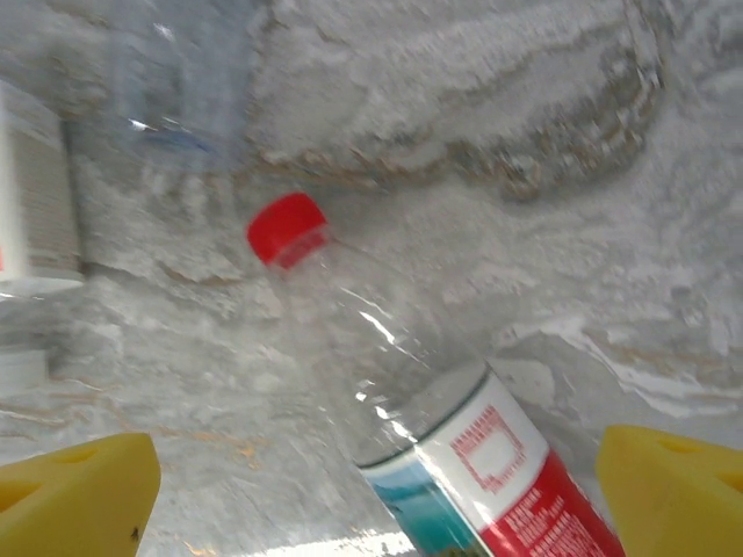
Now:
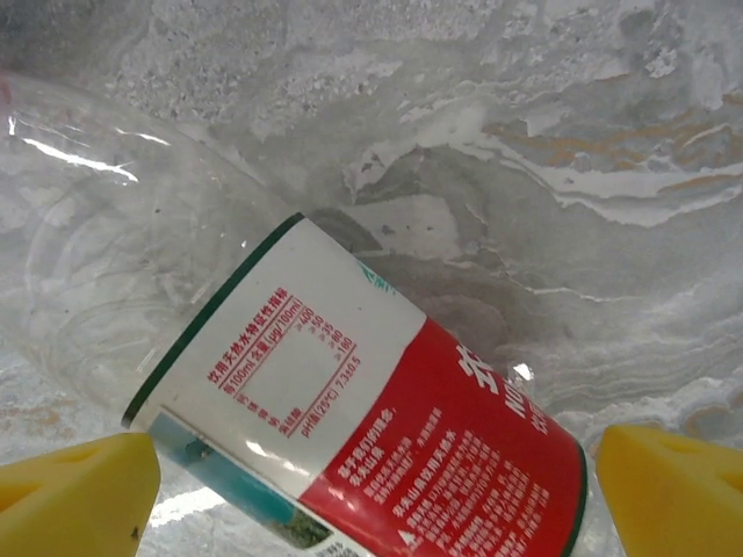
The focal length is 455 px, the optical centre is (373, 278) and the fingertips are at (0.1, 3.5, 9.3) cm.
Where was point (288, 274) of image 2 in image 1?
[492, 398]
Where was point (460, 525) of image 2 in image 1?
out of view
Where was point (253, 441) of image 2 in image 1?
[466, 491]
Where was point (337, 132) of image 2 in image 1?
[493, 311]
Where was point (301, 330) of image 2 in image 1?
[499, 431]
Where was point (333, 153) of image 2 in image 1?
[488, 323]
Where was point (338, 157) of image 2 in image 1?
[491, 325]
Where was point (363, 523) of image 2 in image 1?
out of view
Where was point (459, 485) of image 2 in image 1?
[569, 548]
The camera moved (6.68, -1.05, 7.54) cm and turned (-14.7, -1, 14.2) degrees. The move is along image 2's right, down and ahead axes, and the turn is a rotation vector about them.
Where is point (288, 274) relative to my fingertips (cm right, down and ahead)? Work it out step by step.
In image 1: (492, 398)
Lens distortion: small
Without the rotation = (492, 398) rotated by (14.7, 1, -14.2) degrees = (508, 247)
Disparity in x = 508 - 288 = 220 px
Pixels from centre = 508 - 373 = 135 px
Depth = (focal length * move right - pixels from centre * move ahead) / disparity = (455 * 6.68 - 135 * 7.54) / 220 = (3039.4 - 1017.9) / 220 = 2021.5 / 220 = 9.2 cm
Right of the camera = (x - centre x) * depth / focal length = (288 - 373) * 9.2 / 455 = -1.7 cm
Down from the camera = (y - centre y) * depth / focal length = (274 - 278) * 9.2 / 455 = -0.1 cm
Offset = (right, down, depth) - fingertips = (-1.7, -0.1, 9.2) - (0.1, 3.5, 9.3) = (-1.8, -3.6, -0.1) cm
Between the fingers? no
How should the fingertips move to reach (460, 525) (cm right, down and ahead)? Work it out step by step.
In image 1: out of view, so can't triangulate
Depth by eye ≈ 9.0 cm
Right of the camera = (x - centre x) * depth / focal length = (460 - 373) * 9.0 / 455 = 1.7 cm
Down from the camera = (y - centre y) * depth / focal length = (525 - 278) * 9.0 / 455 = 4.9 cm
Offset = (right, down, depth) - fingertips = (1.7, 4.9, 9.0) - (0.1, 3.5, 9.3) = (1.6, 1.4, -0.3) cm
Between the fingers? maybe
